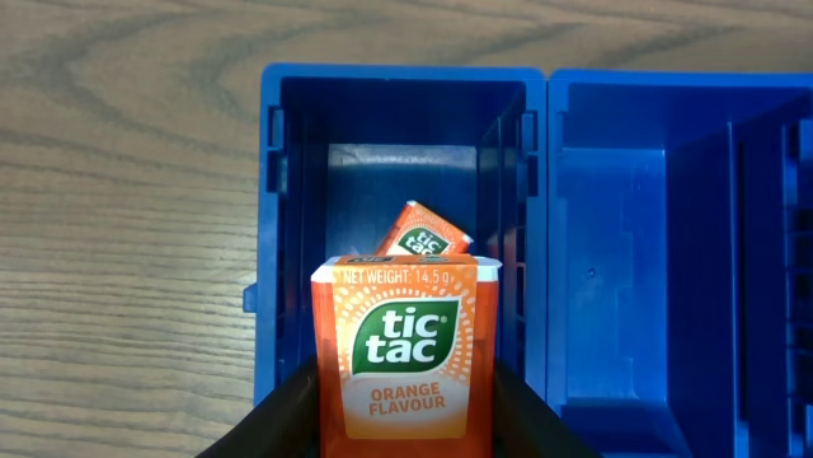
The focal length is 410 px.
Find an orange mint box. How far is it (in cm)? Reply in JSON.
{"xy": [404, 307], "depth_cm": 8.1}
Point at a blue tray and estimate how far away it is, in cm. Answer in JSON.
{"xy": [619, 178], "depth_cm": 21.9}
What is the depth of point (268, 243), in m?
0.141
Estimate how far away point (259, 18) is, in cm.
22.6
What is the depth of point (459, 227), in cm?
21.9
